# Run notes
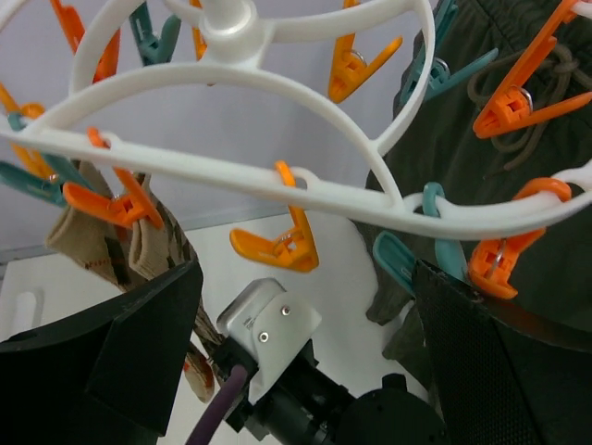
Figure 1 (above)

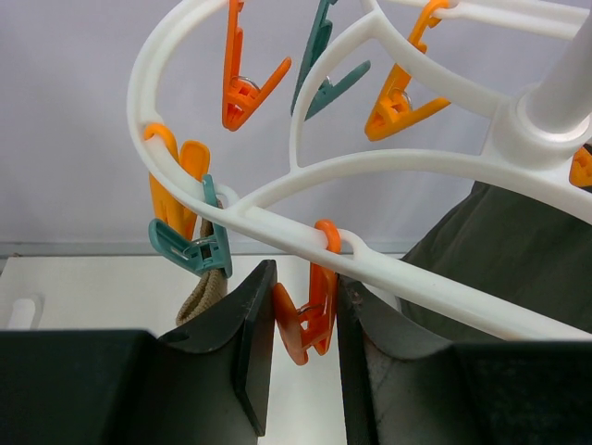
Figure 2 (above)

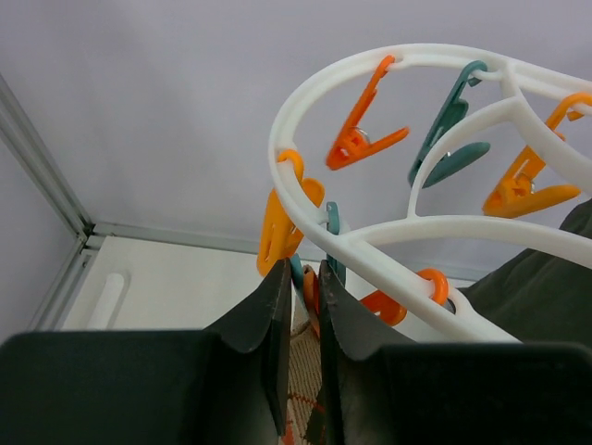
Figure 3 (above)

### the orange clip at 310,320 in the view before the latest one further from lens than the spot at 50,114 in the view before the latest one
no

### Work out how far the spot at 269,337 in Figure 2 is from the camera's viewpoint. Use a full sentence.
The distance between the lens and the spot at 269,337 in Figure 2 is 0.114 m.

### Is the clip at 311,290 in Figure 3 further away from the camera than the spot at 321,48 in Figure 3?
no

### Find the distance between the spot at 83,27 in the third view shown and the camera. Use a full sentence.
The estimated depth of the spot at 83,27 in the third view shown from the camera is 0.392 m.

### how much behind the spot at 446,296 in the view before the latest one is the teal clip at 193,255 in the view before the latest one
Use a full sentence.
Relative to the spot at 446,296 in the view before the latest one, the teal clip at 193,255 in the view before the latest one is further back by 0.039 m.

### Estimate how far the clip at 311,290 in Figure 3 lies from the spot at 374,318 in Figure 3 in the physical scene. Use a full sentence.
The distance from the spot at 374,318 in Figure 3 to the clip at 311,290 in Figure 3 is 0.049 m.

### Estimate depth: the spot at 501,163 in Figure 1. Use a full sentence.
Along the camera's viewing axis, the spot at 501,163 in Figure 1 is 0.273 m out.

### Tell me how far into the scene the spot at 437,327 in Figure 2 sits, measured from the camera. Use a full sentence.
In camera coordinates, the spot at 437,327 in Figure 2 has a depth of 0.490 m.

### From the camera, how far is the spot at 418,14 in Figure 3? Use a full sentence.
The picture puts the spot at 418,14 in Figure 3 at a depth of 0.349 m.

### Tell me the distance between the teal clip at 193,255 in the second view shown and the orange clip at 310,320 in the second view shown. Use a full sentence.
The direct distance between the teal clip at 193,255 in the second view shown and the orange clip at 310,320 in the second view shown works out to 0.056 m.

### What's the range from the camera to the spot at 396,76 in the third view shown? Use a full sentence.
The picture puts the spot at 396,76 in the third view shown at a depth of 0.404 m.

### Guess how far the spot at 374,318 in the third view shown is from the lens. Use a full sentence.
Seen from the camera, the spot at 374,318 in the third view shown lies at a depth of 0.088 m.

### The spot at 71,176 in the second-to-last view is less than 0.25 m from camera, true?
no

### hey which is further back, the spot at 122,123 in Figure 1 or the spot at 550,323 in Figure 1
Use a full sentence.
Of the spot at 122,123 in Figure 1 and the spot at 550,323 in Figure 1, the one sitting further away is the spot at 122,123 in Figure 1.

